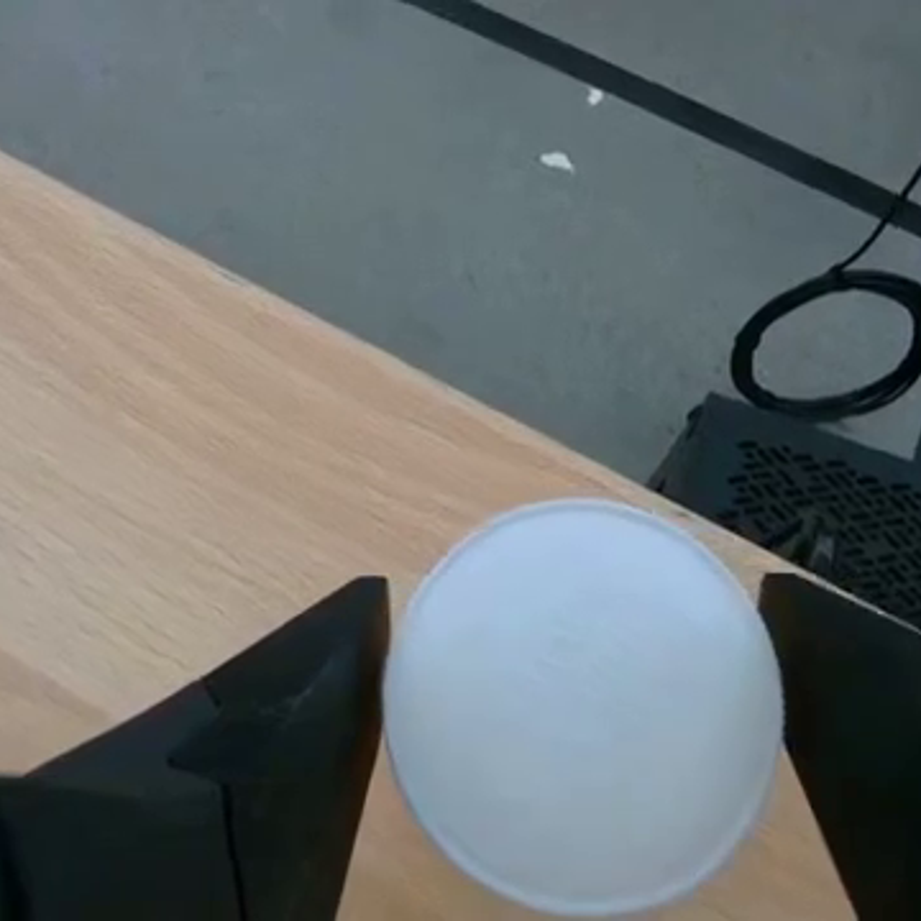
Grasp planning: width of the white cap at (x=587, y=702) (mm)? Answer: Around 42 mm.
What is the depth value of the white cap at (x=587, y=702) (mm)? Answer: Around 87 mm.
